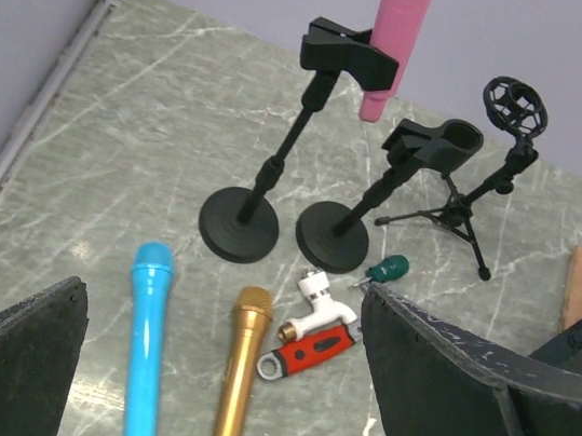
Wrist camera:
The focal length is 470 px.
Input: If a laser pointer's dot moved from the blue handle to the pink microphone on a screen displaying this picture, would it travel left or right?
Output: Right.
Input: Suppose the blue handle and the pink microphone switched positions. On which side of the blue handle would the pink microphone then be, left or right?
Output: Left.
Input: Discarding the one that sits lower in the picture, which of the pink microphone or the blue handle is kept?
Output: The pink microphone.
Input: A shout from the camera bounces off each object. Which of the pink microphone or the blue handle sends its echo back quicker?
Output: The pink microphone.
Input: At a constant speed, which of the blue handle or the pink microphone would the camera reach sooner if heading straight for it?
Output: The pink microphone.
